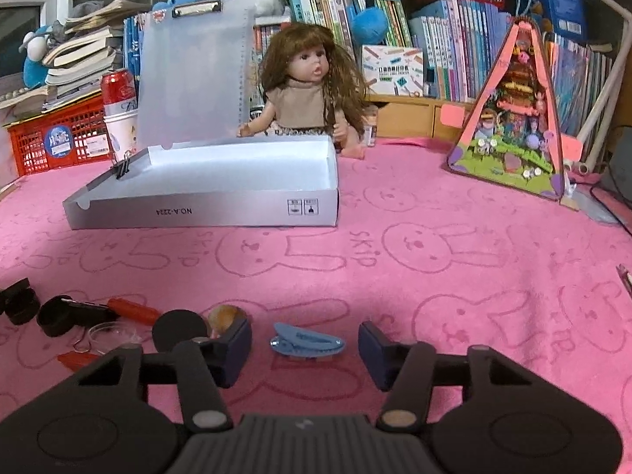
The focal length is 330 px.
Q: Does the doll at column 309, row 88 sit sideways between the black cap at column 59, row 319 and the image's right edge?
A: yes
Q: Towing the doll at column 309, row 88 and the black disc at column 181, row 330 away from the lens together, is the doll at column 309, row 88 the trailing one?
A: no
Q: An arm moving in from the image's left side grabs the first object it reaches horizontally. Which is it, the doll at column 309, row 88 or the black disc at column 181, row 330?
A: the black disc
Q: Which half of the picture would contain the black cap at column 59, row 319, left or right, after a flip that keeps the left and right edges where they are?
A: left
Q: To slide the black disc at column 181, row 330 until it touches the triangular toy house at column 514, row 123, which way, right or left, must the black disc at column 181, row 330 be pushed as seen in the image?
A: right
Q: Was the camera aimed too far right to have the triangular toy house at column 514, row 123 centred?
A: no
